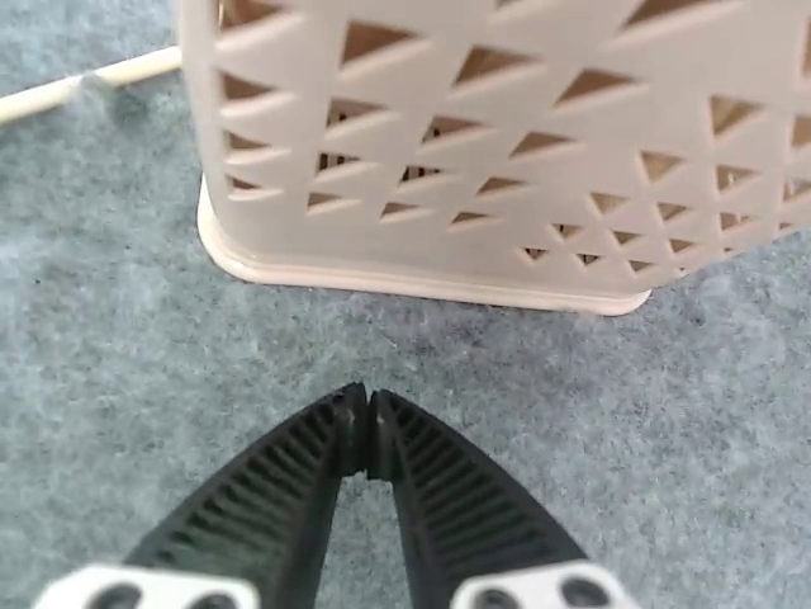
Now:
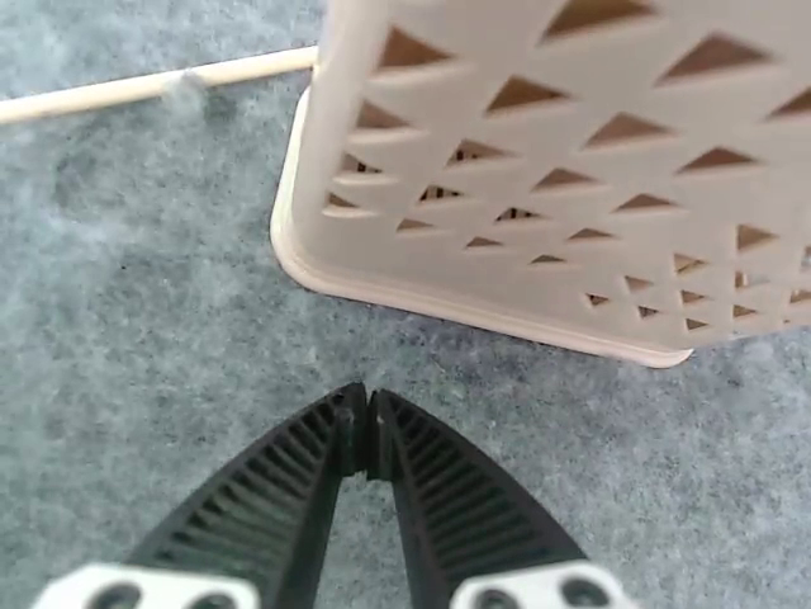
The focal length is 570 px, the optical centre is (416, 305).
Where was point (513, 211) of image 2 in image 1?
[418, 169]
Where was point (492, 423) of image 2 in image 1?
[449, 391]
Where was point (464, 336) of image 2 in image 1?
[413, 308]
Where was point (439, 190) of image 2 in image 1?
[331, 158]
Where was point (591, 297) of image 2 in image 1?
[527, 251]
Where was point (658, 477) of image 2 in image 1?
[627, 424]
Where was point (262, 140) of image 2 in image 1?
[180, 134]
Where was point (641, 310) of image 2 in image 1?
[582, 257]
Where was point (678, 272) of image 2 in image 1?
[602, 212]
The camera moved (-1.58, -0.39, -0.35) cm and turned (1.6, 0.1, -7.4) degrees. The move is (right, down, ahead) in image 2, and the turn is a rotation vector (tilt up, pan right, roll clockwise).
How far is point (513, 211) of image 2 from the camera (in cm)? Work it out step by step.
Same point in image 1: (418, 169)
Lens distortion: small
Corrected for the turn = (418, 169) rotated by (-1.6, -0.1, 7.4) degrees = (433, 187)
Shift in x = 433 - 513 = -80 px
Pixels from centre = 433 - 416 = 17 px
Depth = (focal length * move right - pixels from centre * move ahead) / shift = (570 * (-1.58) - 17 * (-0.35)) / (-80) = (-900.6 - (-5.95)) / (-80) = -894.65 / (-80) = 11.2 cm
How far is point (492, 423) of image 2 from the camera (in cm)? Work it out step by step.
Same point in image 1: (449, 391)
Lens distortion: small
Corrected for the turn = (449, 391) rotated by (-1.6, -0.1, 7.4) degrees = (436, 411)
Shift in x = 436 - 492 = -56 px
Pixels from centre = 436 - 416 = 20 px
Depth = (focal length * move right - pixels from centre * move ahead) / shift = (570 * (-1.58) - 20 * (-0.35)) / (-56) = (-900.6 - (-7)) / (-56) = -893.6 / (-56) = 16.0 cm
